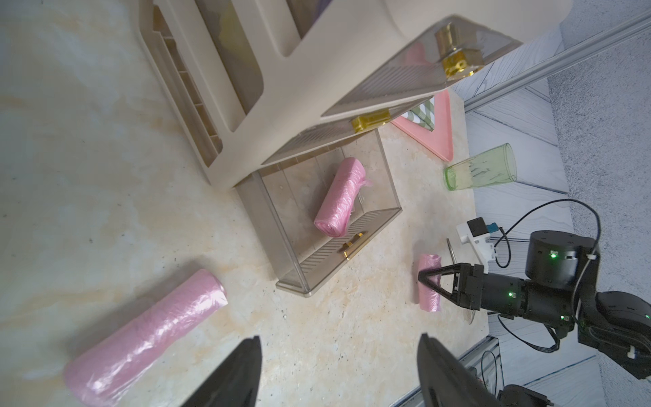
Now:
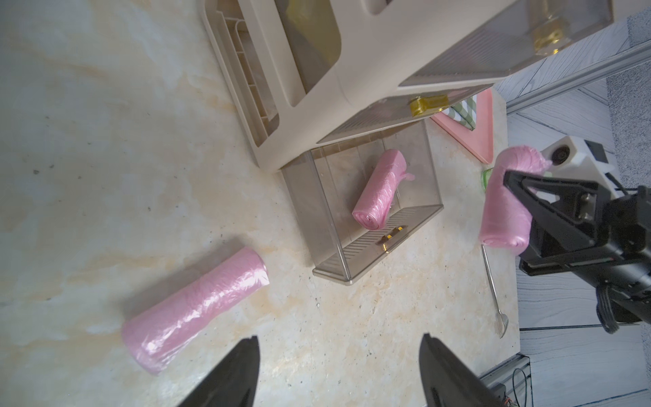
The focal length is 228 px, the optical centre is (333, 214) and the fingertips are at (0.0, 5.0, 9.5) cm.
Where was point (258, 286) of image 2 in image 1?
[216, 307]
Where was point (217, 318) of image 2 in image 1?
[174, 344]
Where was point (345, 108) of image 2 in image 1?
[277, 137]
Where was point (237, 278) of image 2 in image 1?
[191, 303]
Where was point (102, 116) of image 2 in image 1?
[29, 149]
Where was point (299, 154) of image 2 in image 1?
[248, 175]
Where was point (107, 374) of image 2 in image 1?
out of view
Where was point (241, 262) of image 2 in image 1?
[195, 285]
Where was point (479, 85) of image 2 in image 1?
[417, 100]
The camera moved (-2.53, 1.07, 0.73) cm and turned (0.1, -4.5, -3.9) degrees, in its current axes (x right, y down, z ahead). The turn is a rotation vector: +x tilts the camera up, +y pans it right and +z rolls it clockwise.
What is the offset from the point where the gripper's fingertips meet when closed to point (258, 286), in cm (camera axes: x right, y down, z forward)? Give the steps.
Same point in image 1: (216, 307)
Lens distortion: small
Corrected for the turn = (216, 307) rotated by (-0.1, 4.5, 3.9) degrees = (232, 297)
Parallax in x = 232 − 258 = -26 px
Pixels from centre = 232 − 333 = -101 px
Depth = (focal length × move right − pixels from centre × move ahead) / parallax = (228 × (-2.53) − (-101) × 0.73) / (-26) = (-576.84 − (-73.73)) / (-26) = -503.11 / (-26) = 19.4 cm
Right of the camera ≈ -6.4 cm
Down from the camera ≈ 5.7 cm
Offset = (right, down, depth) − fingertips = (-6.4, 5.7, 19.4) − (0.0, 5.0, 9.5) = (-6.4, 0.7, 9.9) cm
Between the fingers? no
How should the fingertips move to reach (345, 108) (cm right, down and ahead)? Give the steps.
Same point in image 1: (277, 137)
Lens distortion: small
Corrected for the turn = (277, 137) rotated by (-0.1, 4.5, 3.9) degrees = (301, 136)
Parallax in x = 301 − 345 = -44 px
Pixels from centre = 301 − 333 = -32 px
Depth = (focal length × move right − pixels from centre × move ahead) / parallax = (228 × (-2.53) − (-32) × 0.73) / (-44) = (-576.84 − (-23.36)) / (-44) = -553.48 / (-44) = 12.6 cm
Right of the camera ≈ 0.7 cm
Down from the camera ≈ -5.5 cm
Offset = (right, down, depth) − fingertips = (0.7, -5.5, 12.6) − (0.0, 5.0, 9.5) = (0.7, -10.5, 3.1) cm
Between the fingers? no
